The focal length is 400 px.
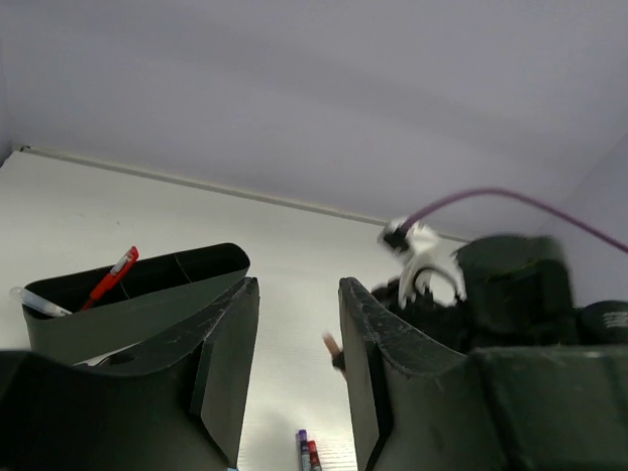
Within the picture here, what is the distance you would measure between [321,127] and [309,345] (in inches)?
16.33

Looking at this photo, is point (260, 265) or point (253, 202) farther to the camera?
point (253, 202)

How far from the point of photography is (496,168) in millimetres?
892

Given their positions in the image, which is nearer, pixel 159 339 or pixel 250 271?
pixel 159 339

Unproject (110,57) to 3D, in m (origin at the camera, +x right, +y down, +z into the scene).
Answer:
(-0.322, -0.281, 0.621)

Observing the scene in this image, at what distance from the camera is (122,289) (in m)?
0.41

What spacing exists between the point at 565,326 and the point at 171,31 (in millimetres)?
647

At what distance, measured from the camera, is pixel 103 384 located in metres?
0.04

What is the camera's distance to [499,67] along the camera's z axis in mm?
736

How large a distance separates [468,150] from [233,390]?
85.6 cm

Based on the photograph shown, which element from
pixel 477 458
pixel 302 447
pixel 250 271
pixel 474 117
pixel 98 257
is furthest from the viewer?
pixel 474 117

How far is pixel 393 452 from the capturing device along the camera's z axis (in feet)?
0.21

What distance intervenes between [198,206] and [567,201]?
88.8 centimetres

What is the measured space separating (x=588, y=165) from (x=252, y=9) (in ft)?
2.72

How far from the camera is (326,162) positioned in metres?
0.81

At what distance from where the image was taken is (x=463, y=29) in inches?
26.86

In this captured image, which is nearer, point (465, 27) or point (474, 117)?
point (465, 27)

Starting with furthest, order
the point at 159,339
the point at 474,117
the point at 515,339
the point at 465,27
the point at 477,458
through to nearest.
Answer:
1. the point at 474,117
2. the point at 465,27
3. the point at 515,339
4. the point at 159,339
5. the point at 477,458

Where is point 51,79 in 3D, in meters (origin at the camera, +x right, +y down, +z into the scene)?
(-0.419, -0.250, 0.626)

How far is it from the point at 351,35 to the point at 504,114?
1.200 ft

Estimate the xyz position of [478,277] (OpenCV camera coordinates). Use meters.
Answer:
(0.113, 0.029, 0.270)

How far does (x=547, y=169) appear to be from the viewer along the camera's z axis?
919 millimetres

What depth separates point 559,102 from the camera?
0.81 meters
